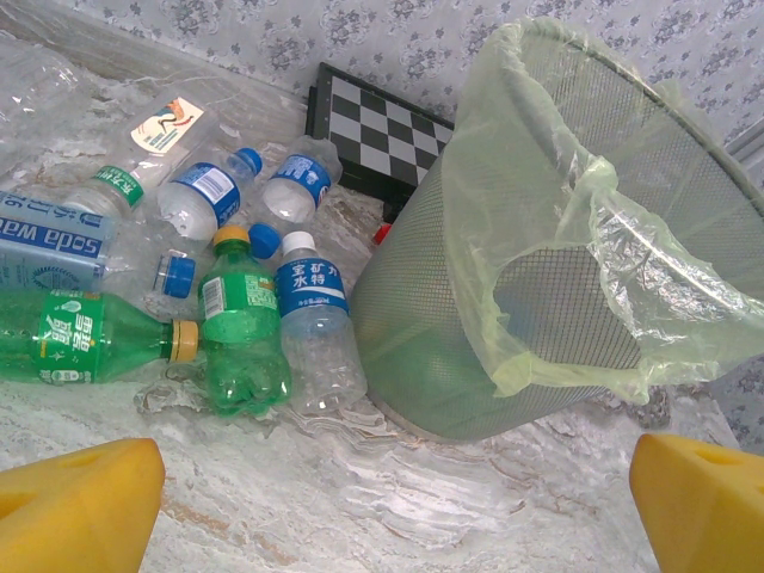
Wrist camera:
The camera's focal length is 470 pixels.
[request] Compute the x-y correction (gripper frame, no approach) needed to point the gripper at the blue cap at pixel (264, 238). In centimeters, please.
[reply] left: 11.7 / down: 7.1
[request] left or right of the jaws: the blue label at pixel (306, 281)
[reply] left
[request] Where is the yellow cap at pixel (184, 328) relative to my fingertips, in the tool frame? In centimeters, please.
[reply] left: 15.0 / down: 10.0 / forward: 21.9
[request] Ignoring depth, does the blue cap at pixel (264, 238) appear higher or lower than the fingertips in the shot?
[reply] higher
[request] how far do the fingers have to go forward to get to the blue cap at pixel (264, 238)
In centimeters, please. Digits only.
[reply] 33.1
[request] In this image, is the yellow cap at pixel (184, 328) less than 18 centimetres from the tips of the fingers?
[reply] no
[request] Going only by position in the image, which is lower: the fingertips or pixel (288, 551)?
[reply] pixel (288, 551)
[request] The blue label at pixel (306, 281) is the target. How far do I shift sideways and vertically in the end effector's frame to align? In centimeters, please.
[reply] left: 7.3 / down: 9.2
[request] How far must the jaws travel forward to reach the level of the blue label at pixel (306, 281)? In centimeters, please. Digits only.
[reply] 28.5
